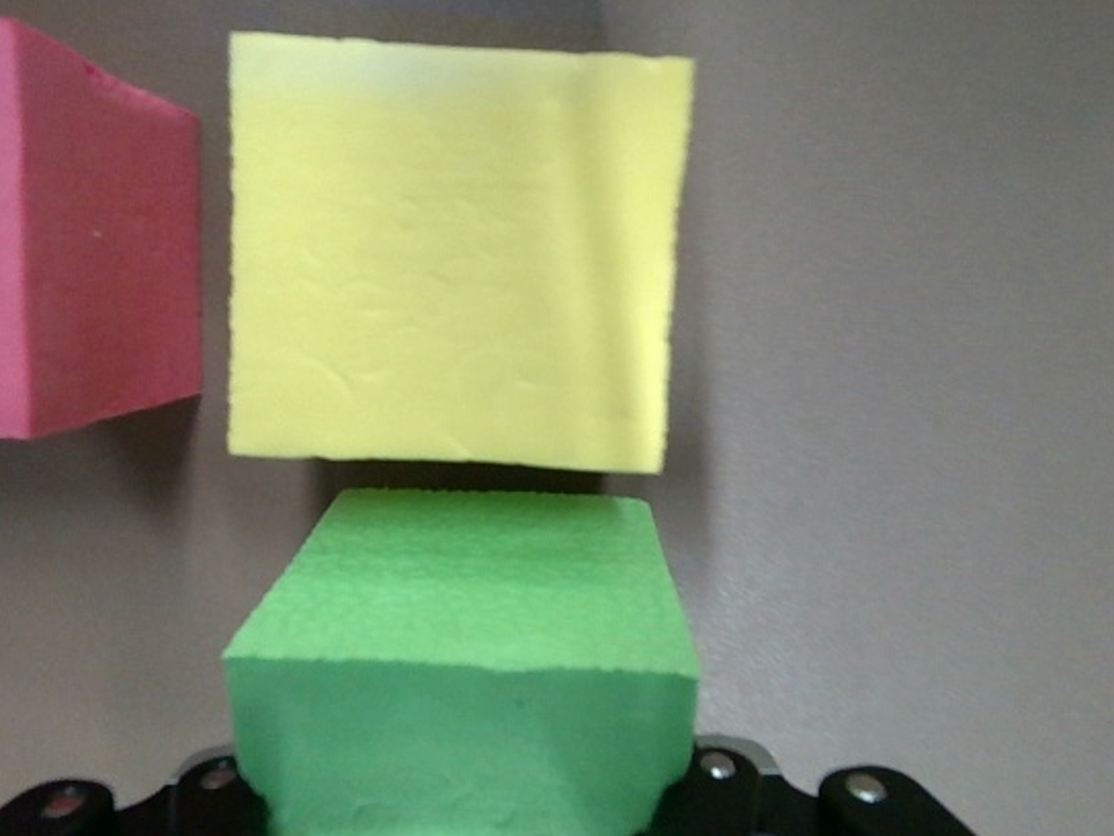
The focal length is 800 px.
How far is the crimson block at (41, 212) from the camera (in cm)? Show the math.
Real size: about 5.7 cm
Edge pixels: (41, 33), (41, 435)
Size in the image = 435 - 33 = 402 px
Depth = focal length * real size / size in the image = 800 * 5.7 / 402 = 11.3 cm
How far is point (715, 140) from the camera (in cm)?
16.4
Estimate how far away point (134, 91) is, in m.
0.138
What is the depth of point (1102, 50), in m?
0.161
